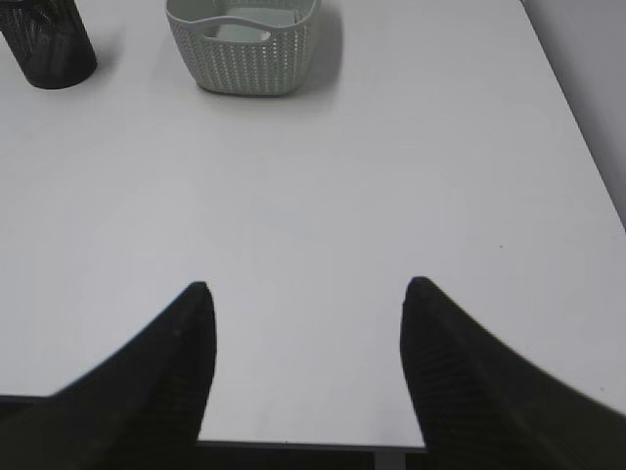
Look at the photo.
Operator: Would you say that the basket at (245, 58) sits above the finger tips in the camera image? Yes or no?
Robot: yes
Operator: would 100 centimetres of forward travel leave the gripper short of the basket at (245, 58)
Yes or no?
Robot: no
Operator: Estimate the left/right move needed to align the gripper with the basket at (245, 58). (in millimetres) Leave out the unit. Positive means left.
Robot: +56
